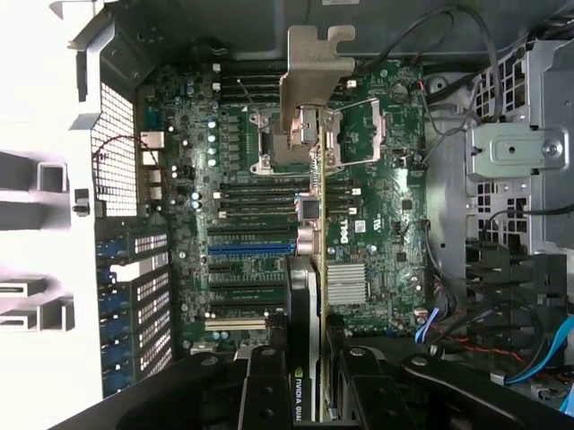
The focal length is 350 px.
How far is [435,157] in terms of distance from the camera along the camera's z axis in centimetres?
40.5

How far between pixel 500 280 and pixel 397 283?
105mm

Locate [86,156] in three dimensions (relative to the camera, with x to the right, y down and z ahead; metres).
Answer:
(-0.136, -0.043, 0.239)

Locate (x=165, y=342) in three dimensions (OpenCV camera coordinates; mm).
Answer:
(-124, 127, 363)

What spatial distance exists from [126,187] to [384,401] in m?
0.311

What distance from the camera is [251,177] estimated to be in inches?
15.28

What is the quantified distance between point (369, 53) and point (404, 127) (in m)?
0.089

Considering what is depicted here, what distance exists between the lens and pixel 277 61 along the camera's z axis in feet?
1.268

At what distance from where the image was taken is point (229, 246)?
38.7 centimetres

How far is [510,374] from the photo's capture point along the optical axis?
321 mm

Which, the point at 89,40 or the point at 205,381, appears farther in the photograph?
the point at 89,40

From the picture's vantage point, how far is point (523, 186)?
326mm

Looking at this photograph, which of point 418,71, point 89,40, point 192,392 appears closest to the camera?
point 192,392

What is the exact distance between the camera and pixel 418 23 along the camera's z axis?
0.308 m

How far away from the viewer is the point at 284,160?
1.273ft

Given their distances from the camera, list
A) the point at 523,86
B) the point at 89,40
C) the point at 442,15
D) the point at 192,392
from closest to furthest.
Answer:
the point at 192,392 → the point at 89,40 → the point at 442,15 → the point at 523,86

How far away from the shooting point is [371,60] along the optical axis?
38.3 cm

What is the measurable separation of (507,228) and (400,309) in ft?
0.453

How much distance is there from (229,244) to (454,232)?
26.0cm

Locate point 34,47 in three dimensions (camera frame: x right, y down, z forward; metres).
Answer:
(-0.291, -0.199, 0.403)

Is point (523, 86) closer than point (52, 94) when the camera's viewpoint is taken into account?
Yes

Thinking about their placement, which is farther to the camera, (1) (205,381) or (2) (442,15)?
(2) (442,15)

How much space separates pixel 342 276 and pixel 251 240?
0.352 ft
